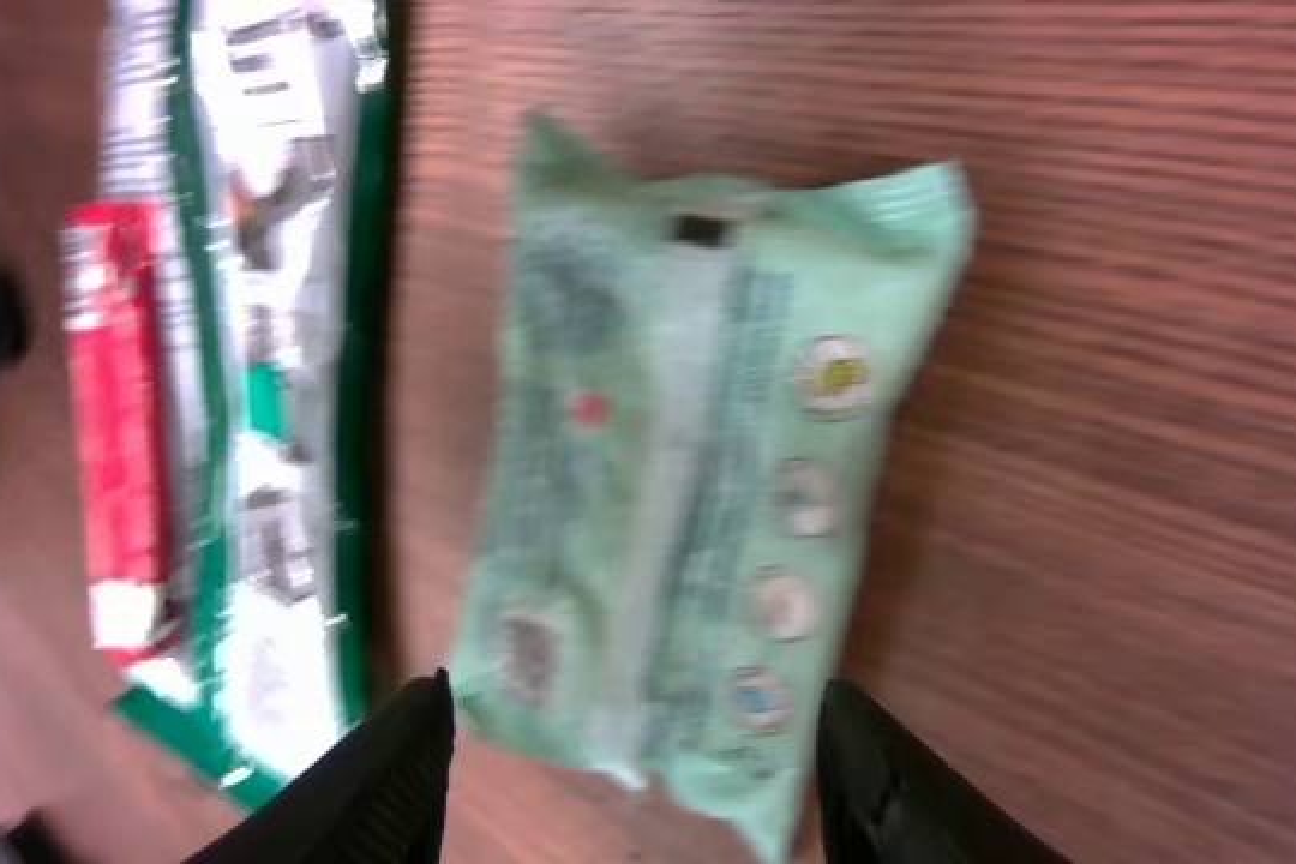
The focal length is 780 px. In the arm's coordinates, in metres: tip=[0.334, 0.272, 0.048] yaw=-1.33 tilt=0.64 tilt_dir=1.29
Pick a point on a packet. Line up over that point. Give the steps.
Packet: at (728, 301)
Where the gripper would land: (765, 616)
Error right in the image: about -0.006 m
Error up in the image: about 0.051 m
Image right, in the arm's axes = (cos(yaw), sin(yaw)) = (cos(-1.33), sin(-1.33)) = (0.238, -0.971)
Image up, in the arm's axes = (-sin(yaw), cos(yaw)) = (0.971, 0.238)
Move = error right * image right + error up * image up = -0.006 * (0.238, -0.971) + 0.051 * (0.971, 0.238) = (0.048, 0.018) m
New position = tip + move = (0.334, 0.272) + (0.048, 0.018) = (0.382, 0.290) m
Distance to move = sqrt(0.048^2 + 0.018^2) = 0.051 m
Lined up before the move (within 0.02 m)? 0.051 >= 0.02, so no
